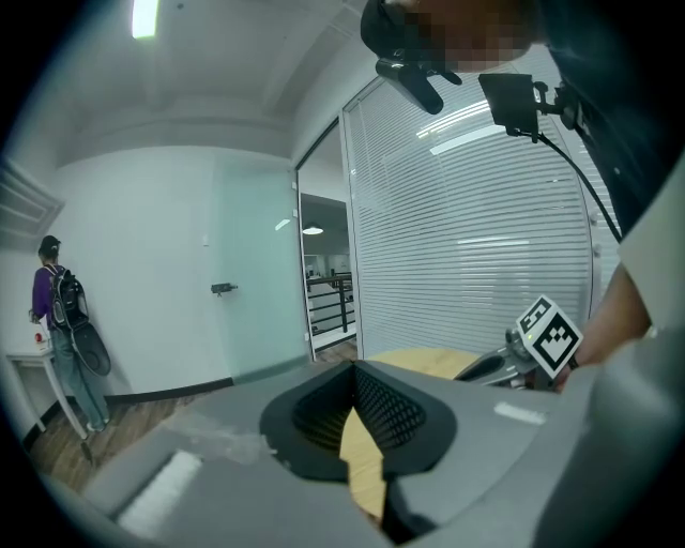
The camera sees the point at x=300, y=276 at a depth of 170.1 cm.
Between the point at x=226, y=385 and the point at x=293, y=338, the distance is 84.4 cm.
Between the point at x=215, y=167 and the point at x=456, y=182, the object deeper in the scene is the point at x=215, y=167.
